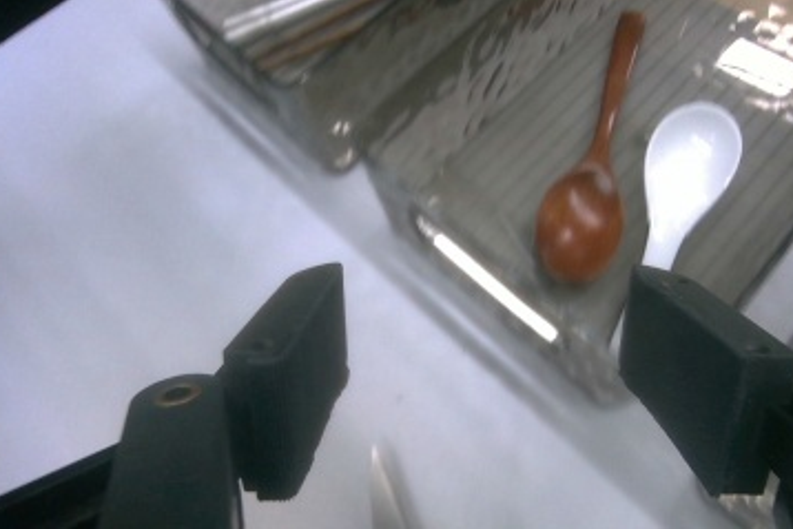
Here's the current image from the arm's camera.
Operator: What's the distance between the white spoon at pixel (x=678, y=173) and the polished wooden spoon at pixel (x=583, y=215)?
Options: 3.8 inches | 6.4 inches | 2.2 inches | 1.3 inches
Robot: 2.2 inches
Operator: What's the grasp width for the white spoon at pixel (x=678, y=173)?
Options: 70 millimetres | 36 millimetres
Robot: 36 millimetres
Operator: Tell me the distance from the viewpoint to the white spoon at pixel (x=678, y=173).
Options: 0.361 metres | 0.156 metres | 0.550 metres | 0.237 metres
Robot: 0.237 metres
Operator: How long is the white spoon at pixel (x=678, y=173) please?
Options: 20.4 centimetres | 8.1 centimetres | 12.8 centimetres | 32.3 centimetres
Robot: 8.1 centimetres
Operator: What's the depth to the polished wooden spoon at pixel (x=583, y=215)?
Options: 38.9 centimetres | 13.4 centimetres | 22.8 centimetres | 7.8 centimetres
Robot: 22.8 centimetres
